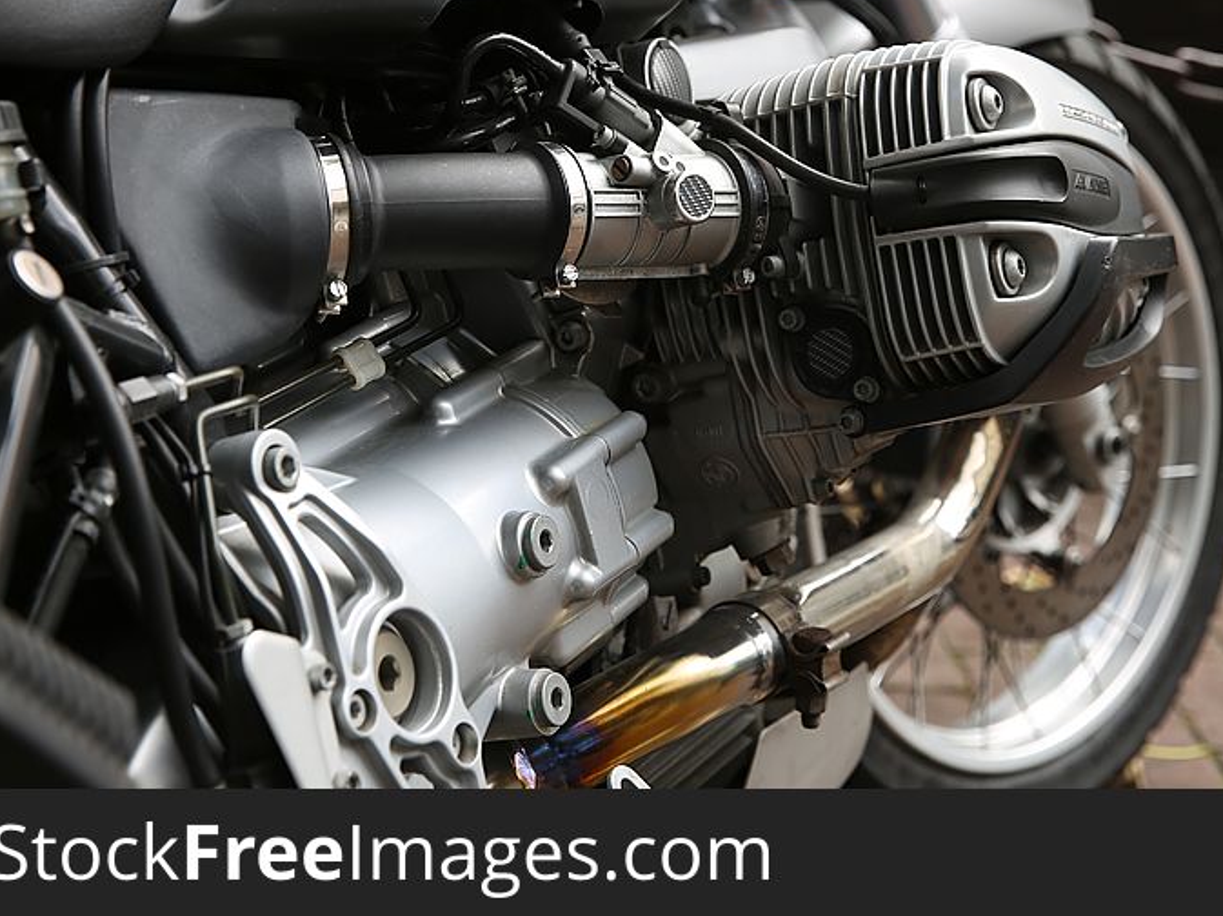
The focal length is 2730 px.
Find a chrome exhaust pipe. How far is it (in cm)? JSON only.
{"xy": [780, 624], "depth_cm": 159.0}
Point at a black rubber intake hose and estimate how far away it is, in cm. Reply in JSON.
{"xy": [457, 211], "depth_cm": 137.9}
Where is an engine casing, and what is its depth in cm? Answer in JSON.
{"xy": [905, 277], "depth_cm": 156.3}
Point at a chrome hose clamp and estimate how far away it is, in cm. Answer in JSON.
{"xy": [337, 226], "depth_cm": 133.0}
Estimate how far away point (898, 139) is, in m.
1.56
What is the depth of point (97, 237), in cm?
126.2
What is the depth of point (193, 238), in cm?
130.1
